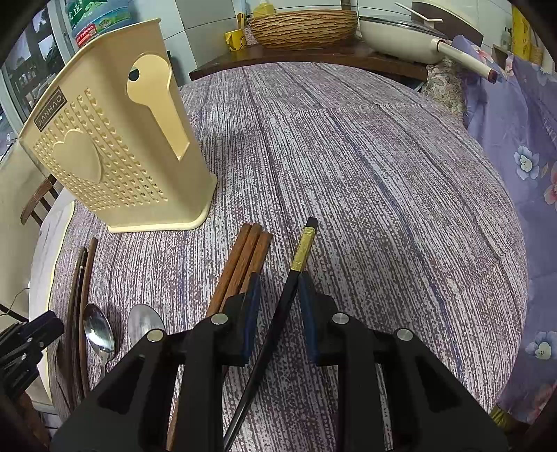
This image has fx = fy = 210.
Of the purple streaked cloth near <366, 167> and pixel <359, 296>, the one farther from the camera is the purple streaked cloth near <366, 167>.
The estimated distance from the purple streaked cloth near <366, 167> to pixel <384, 322> is 131 mm.
The range offset of pixel <376, 126> beyond pixel <384, 322> is 104 mm.
